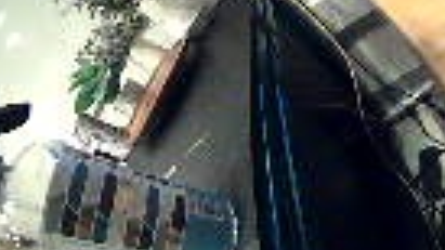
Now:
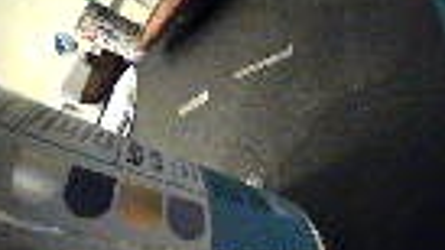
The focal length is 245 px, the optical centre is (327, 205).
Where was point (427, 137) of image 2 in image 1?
[243, 157]
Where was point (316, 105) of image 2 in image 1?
[214, 158]
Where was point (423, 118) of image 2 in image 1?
[242, 150]
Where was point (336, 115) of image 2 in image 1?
[220, 160]
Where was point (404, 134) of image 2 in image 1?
[237, 158]
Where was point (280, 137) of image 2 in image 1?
[204, 176]
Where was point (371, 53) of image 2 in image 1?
[230, 130]
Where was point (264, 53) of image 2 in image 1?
[197, 140]
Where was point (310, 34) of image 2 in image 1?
[213, 126]
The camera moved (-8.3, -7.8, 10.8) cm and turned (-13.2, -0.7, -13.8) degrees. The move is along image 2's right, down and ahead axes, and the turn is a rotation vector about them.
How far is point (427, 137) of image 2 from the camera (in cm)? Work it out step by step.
Match in image 1: (243, 157)
Lens distortion: too large to triangulate
Depth by eye ≈ 7.4 cm
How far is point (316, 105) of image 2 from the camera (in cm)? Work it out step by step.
Match in image 1: (214, 158)
Lens distortion: too large to triangulate
Depth by eye ≈ 10.1 cm
